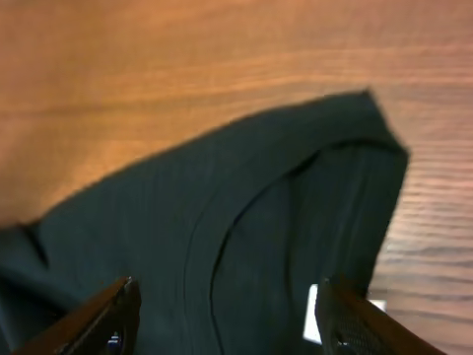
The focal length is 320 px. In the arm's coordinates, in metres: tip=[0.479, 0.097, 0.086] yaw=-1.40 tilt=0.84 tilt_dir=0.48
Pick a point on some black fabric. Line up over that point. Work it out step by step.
Black fabric: at (247, 215)
Going straight down, the gripper lands at: (277, 294)
Offset right in the image ≈ -0.015 m
Offset up in the image ≈ 0.042 m
Image right, in the arm's axes = (cos(yaw), sin(yaw)) = (cos(-1.40), sin(-1.40)) = (0.170, -0.985)
Image up, in the arm's axes = (-sin(yaw), cos(yaw)) = (0.985, 0.170)
Move = offset right × image right + offset up × image up = -0.015 × (0.170, -0.985) + 0.042 × (0.985, 0.170) = (0.039, 0.022) m
New position = tip + move = (0.479, 0.097) + (0.039, 0.022) = (0.518, 0.119) m
Distance to move = √(0.039² + 0.022²) = 0.045 m
Lined up to begin with (within 0.02 m)? 0.045 ≥ 0.02, so no
